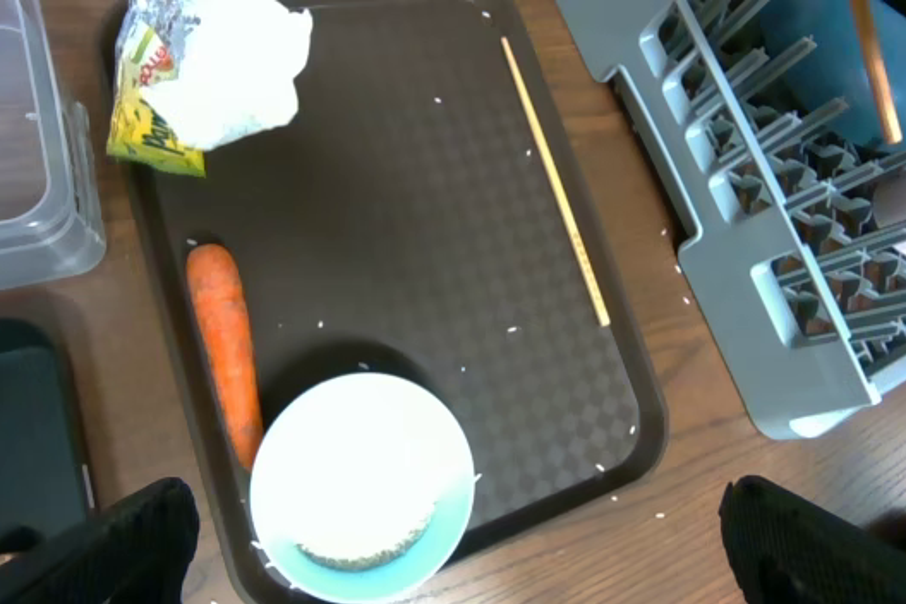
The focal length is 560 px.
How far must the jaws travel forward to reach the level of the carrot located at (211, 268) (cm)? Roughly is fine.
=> 23cm ahead.
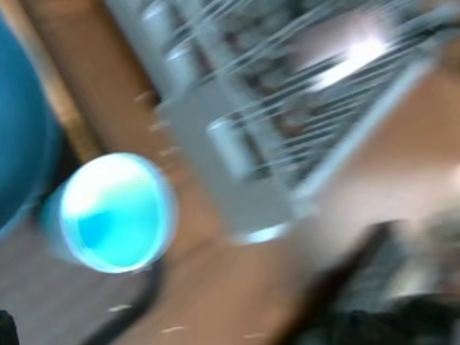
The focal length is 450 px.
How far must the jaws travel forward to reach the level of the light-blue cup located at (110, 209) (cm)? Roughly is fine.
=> 23cm ahead.
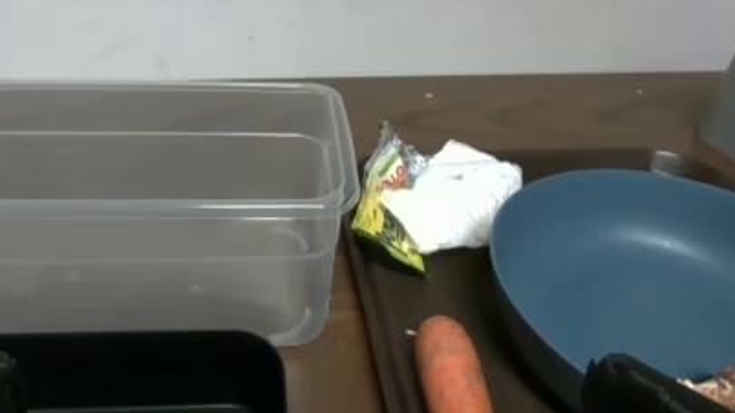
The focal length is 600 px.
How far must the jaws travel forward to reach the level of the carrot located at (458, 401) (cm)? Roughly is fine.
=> 12cm ahead.
